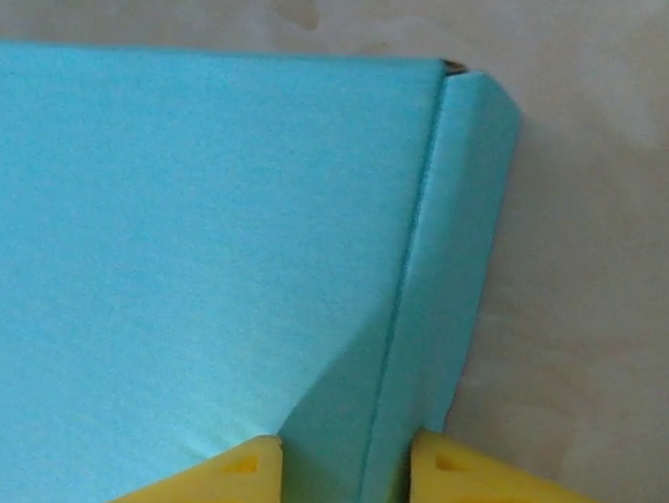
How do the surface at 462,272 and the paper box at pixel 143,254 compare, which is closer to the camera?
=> the surface at 462,272
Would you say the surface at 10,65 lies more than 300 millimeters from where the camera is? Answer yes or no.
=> no
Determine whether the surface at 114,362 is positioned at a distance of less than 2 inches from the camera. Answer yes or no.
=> no
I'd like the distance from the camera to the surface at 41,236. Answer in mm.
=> 125 millimeters
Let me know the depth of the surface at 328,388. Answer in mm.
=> 85 millimeters
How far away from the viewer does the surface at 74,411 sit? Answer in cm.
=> 11.9 centimeters
